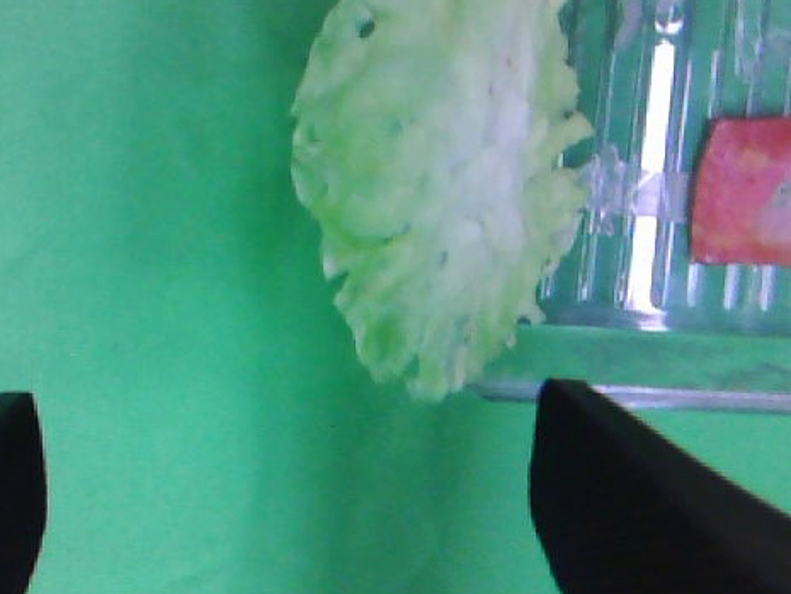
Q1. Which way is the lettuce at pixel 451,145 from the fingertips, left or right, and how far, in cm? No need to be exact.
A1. Right 4 cm

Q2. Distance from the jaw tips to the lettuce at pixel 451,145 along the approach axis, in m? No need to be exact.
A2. 0.08 m

